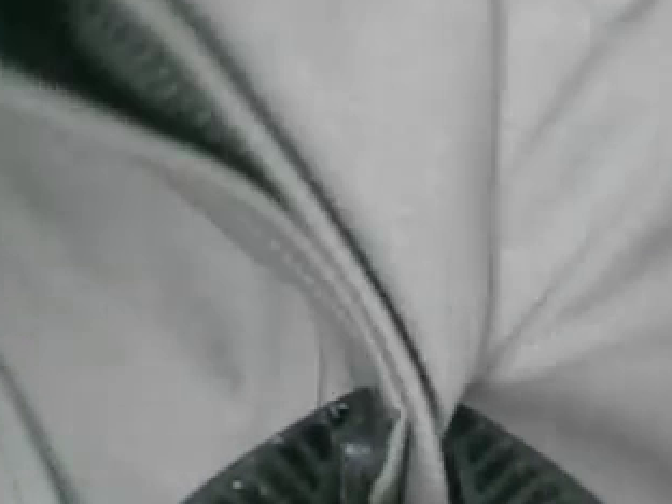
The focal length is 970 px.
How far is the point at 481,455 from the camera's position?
4.72 inches

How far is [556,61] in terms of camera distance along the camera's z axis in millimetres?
134

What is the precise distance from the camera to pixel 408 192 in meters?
0.133

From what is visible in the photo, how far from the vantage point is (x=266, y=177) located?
0.427 feet

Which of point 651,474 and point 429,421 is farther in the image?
point 651,474

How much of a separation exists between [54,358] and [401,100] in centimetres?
6.6

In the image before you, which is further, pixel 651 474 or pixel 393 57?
pixel 651 474

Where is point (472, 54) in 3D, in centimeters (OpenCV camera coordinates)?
(1.9, -2.7, 13.1)

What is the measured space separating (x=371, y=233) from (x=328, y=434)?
0.090ft

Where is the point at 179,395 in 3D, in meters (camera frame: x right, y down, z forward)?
(-0.024, 0.022, 0.154)

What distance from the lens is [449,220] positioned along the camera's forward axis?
135 mm

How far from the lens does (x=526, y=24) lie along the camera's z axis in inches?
5.18

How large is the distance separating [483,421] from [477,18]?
0.177 ft

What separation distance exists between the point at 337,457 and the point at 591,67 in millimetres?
65

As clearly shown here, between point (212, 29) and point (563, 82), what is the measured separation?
4.8 cm

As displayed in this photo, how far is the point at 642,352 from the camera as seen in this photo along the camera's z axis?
147 millimetres

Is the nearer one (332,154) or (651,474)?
(332,154)

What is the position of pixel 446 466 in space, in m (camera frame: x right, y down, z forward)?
(0.014, 0.027, 0.121)

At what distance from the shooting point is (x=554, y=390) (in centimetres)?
14.8

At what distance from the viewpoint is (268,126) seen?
0.425 feet
